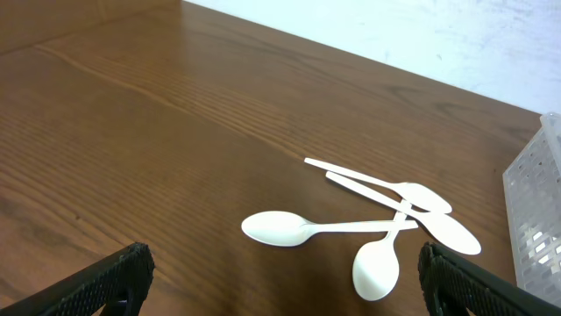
Between saying the white basket at (x=530, y=176) is on the photo's right and saying it is on the photo's left, which is the mistake, the first or the second?
1: the second
2: the first
Answer: 1
Which way does the handle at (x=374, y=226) travel if it's shoved inward, toward the photo's middle, right or left?
1: right
2: left
Answer: 2
